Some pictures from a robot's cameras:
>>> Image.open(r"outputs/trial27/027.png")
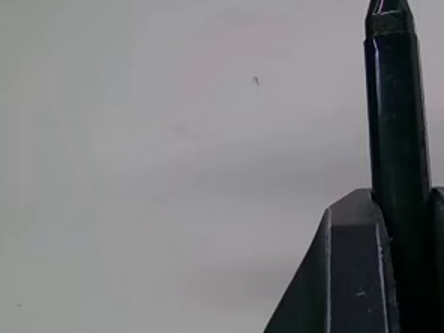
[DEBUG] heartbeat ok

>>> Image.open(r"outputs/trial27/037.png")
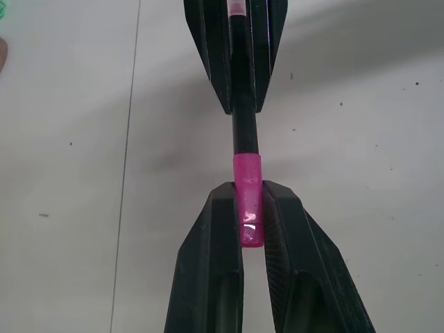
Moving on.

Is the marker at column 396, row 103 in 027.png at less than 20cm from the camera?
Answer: yes
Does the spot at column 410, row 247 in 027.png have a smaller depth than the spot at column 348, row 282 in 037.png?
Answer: no
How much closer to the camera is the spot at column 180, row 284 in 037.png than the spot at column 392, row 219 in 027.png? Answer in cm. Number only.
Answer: 2.6
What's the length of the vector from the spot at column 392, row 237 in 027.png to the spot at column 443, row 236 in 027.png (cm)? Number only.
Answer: 0.8
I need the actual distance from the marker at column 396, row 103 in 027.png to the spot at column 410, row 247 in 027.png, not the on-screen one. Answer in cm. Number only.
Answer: 2.4
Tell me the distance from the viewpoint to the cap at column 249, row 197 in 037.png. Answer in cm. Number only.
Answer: 9.3
